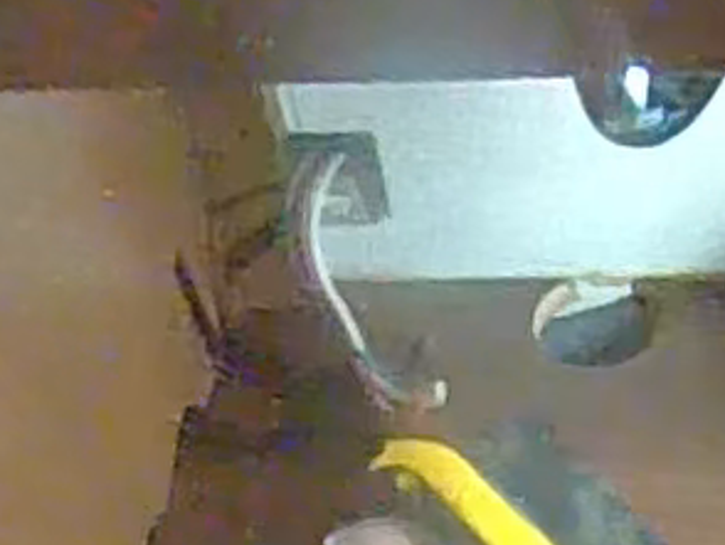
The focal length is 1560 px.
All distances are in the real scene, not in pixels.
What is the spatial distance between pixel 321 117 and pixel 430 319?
0.127 meters

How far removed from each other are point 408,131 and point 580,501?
24.0 cm

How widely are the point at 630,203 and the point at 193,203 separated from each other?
0.238 metres

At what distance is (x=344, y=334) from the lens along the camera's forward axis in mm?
863

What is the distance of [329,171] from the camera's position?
89.1 centimetres

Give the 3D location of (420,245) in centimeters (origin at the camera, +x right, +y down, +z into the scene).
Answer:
(3.3, -1.5, 89.2)

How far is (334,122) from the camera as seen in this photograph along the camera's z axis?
879 millimetres

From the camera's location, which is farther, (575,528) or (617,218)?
(617,218)

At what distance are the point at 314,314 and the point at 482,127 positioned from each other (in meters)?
0.140

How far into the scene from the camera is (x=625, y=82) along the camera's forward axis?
572mm

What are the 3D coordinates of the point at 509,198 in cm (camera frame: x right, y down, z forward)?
(8.3, -4.2, 88.0)

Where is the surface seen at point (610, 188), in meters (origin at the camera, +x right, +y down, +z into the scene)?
(0.137, -0.047, 0.861)

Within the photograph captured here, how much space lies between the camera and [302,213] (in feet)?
2.891

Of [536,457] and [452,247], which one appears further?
[452,247]

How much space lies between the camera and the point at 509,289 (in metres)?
0.897

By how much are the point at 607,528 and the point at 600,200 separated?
206 mm

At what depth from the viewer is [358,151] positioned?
92.9 cm

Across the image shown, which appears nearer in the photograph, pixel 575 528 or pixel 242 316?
pixel 575 528

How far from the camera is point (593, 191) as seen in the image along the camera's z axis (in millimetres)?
866

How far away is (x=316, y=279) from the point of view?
0.872 meters

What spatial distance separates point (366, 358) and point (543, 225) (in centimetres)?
12.6
